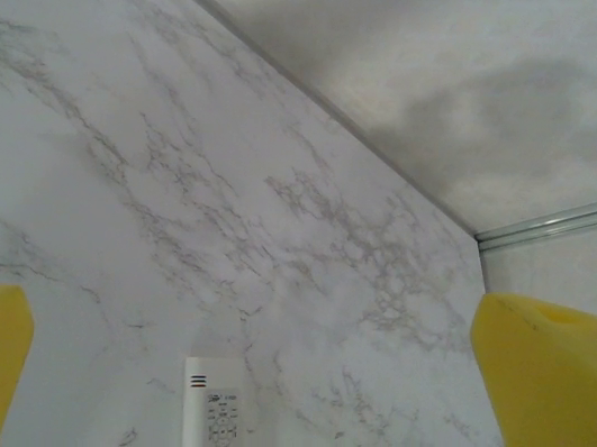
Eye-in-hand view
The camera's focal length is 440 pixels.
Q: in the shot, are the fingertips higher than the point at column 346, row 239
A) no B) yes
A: A)
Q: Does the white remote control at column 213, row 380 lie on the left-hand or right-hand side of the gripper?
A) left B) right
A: A)
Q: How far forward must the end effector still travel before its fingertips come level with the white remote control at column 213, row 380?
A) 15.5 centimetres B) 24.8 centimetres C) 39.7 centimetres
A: A)
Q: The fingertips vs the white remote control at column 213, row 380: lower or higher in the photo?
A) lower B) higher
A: B)
